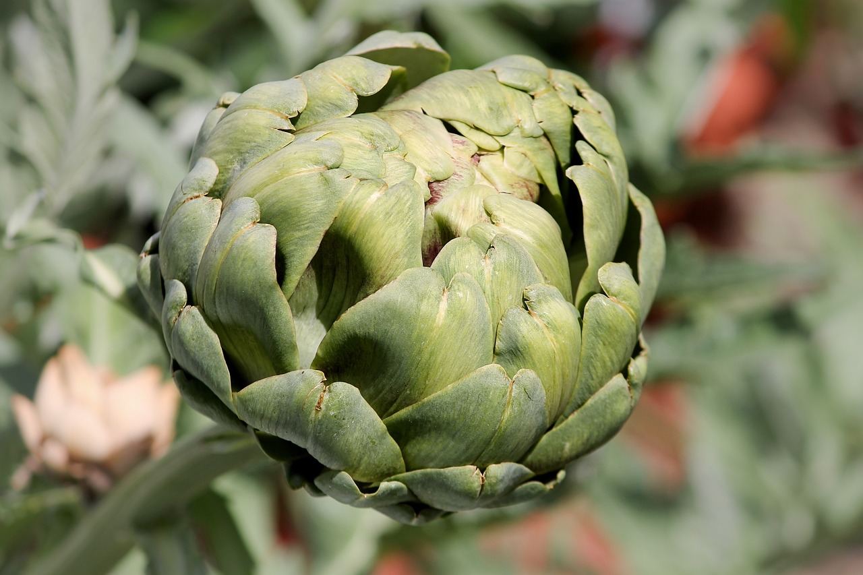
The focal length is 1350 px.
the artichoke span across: 10.4 cm
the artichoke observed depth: 26.7 cm
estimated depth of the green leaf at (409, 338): 26.6 cm
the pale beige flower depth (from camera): 34.5 cm
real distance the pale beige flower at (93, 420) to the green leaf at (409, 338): 11.6 cm
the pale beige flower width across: 4.1 cm
